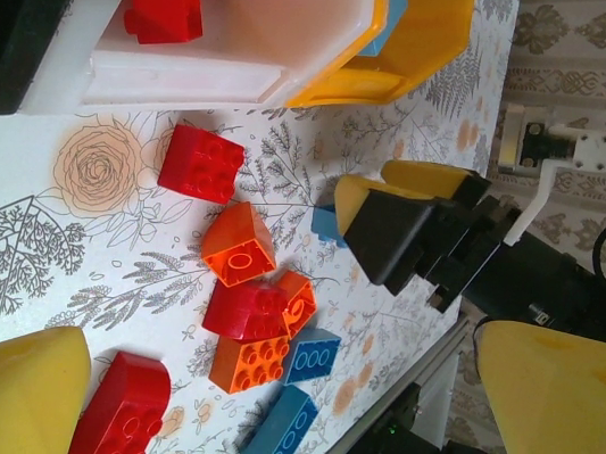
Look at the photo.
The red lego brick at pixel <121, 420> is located fifteen centimetres from the end effector's fingertips.
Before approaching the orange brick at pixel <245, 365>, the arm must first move two centimetres left and fifteen centimetres down.
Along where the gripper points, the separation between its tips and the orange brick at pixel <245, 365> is twelve centimetres.
